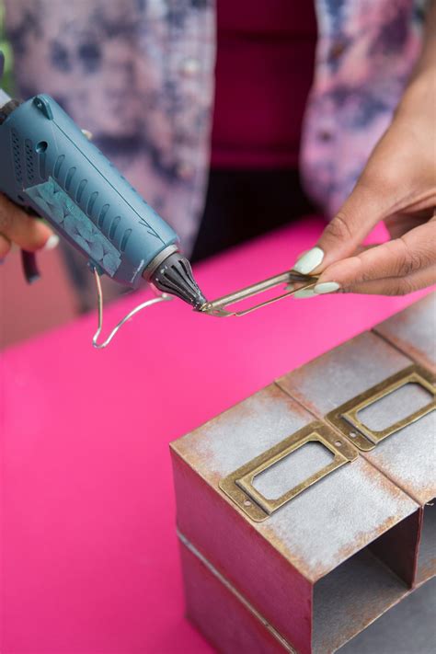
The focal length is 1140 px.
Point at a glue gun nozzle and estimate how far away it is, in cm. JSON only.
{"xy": [178, 280], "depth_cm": 63.0}
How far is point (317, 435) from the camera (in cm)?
62.4
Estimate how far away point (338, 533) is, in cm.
58.2
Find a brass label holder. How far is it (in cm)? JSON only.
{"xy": [272, 457], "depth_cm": 61.3}
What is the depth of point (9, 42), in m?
0.873
